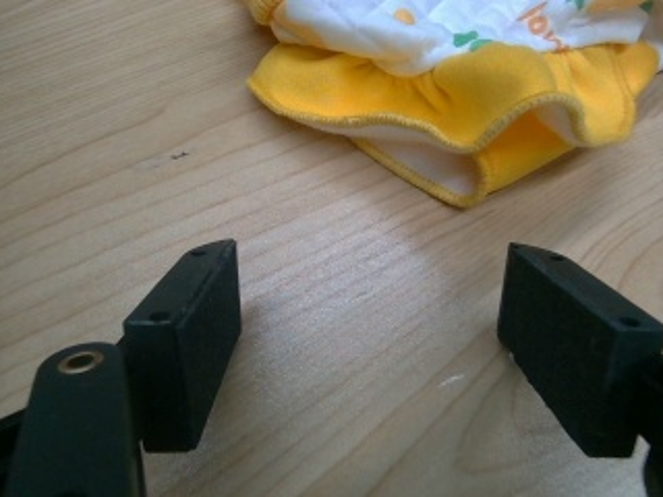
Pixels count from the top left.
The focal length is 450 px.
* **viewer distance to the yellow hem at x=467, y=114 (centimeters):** 11
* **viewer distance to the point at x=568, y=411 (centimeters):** 7
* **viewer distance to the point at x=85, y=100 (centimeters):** 14
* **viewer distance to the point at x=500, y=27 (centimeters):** 13
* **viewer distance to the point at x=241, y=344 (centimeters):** 10
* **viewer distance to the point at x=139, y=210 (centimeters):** 12
